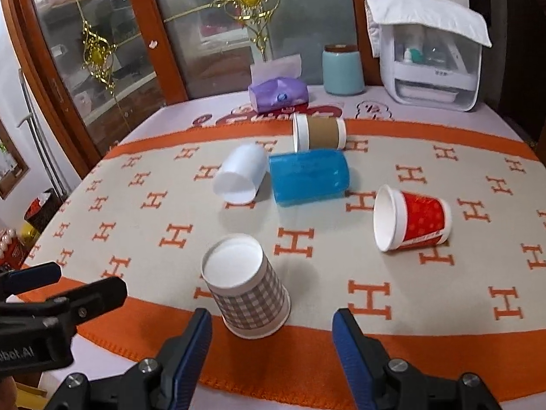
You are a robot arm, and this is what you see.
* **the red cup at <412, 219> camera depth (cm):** 24
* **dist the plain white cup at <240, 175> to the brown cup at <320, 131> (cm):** 15
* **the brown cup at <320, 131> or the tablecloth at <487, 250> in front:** tablecloth
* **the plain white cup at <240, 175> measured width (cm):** 6
